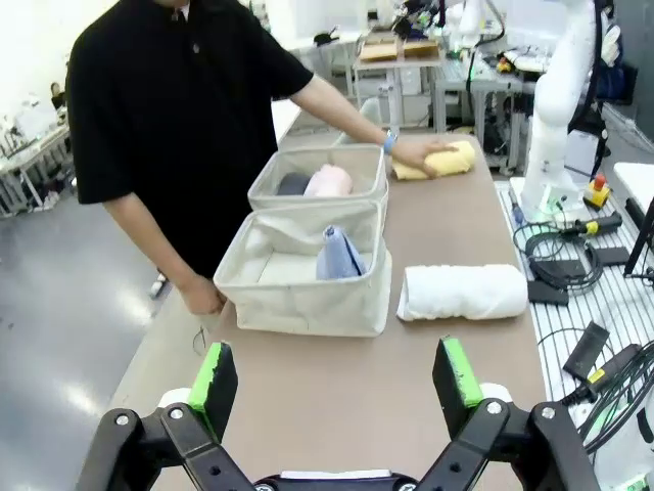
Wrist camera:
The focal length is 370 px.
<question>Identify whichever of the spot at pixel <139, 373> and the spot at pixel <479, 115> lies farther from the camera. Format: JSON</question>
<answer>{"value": "spot at pixel <479, 115>"}</answer>
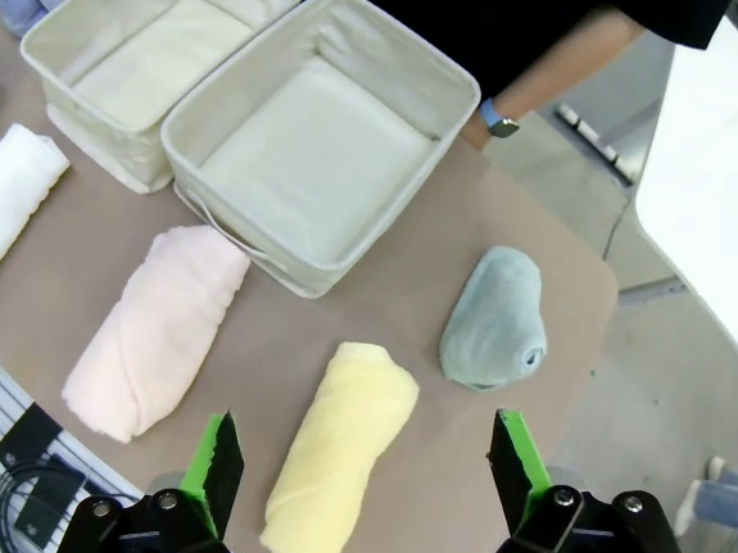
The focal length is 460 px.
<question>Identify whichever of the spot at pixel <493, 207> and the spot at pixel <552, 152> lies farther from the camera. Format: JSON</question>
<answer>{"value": "spot at pixel <552, 152>"}</answer>
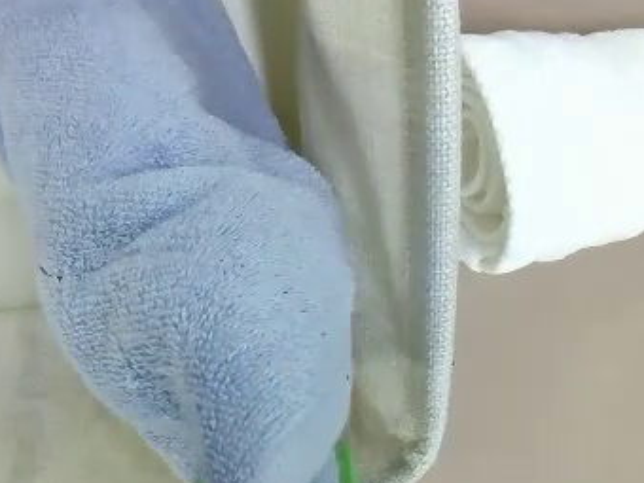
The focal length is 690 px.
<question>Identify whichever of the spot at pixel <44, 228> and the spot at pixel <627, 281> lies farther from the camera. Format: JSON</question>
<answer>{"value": "spot at pixel <627, 281>"}</answer>
